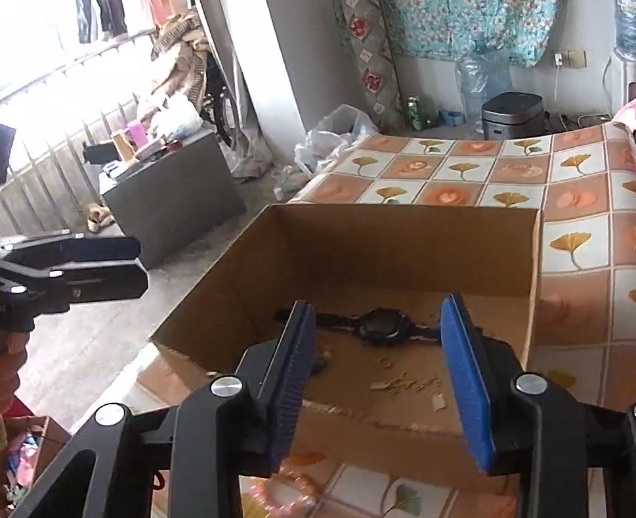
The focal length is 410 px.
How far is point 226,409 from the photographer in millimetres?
77

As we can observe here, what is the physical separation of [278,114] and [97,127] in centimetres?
137.2

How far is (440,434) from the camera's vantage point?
199 millimetres

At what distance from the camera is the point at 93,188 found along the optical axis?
2376 mm

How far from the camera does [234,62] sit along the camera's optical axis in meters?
1.817

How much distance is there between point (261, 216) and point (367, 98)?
5.722 ft

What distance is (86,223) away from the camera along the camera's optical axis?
2375 mm

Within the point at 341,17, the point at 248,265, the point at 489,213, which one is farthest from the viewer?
the point at 341,17

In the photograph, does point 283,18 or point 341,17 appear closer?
point 283,18

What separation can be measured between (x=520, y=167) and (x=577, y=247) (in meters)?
0.242

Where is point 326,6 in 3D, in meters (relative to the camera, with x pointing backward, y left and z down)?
(-1.822, -0.008, -1.308)

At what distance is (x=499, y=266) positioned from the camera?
373 millimetres

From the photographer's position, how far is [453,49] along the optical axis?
1.764 metres

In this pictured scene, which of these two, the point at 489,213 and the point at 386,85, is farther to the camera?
the point at 386,85

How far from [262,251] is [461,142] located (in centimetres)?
48.7

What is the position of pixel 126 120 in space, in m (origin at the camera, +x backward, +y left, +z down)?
(-2.463, 1.360, -0.902)

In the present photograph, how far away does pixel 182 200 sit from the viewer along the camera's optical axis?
1630 millimetres

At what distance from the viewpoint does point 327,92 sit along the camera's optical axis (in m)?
1.950

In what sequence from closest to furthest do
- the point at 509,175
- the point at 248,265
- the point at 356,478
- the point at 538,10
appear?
the point at 356,478, the point at 248,265, the point at 509,175, the point at 538,10

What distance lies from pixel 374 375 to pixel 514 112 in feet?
4.844

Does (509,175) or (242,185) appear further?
(242,185)

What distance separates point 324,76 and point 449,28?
2.273 feet

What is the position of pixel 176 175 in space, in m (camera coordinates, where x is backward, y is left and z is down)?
(-1.569, 0.591, -0.328)
